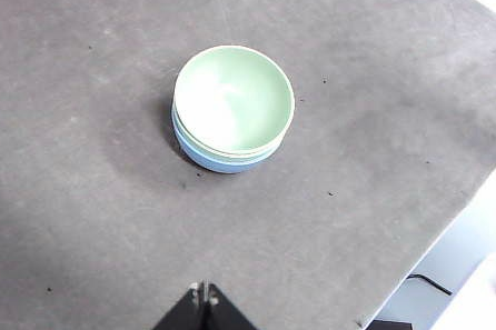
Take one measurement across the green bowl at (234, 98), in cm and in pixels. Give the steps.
True size ≈ 14.6 cm
Edge pixels: (174, 101), (293, 101)
Apparent size = 293 - 174 = 119 px
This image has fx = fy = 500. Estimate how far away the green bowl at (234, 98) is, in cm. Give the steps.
Distance from the camera = focal length · true size / apparent size = 500 · 14.6 / 119 = 61.3 cm
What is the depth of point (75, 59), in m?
0.690
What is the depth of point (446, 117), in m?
0.745
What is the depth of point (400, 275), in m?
0.600
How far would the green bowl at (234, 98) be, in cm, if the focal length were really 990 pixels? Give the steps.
Distance from the camera = focal length · true size / apparent size = 990 · 14.6 / 119 = 121.5 cm
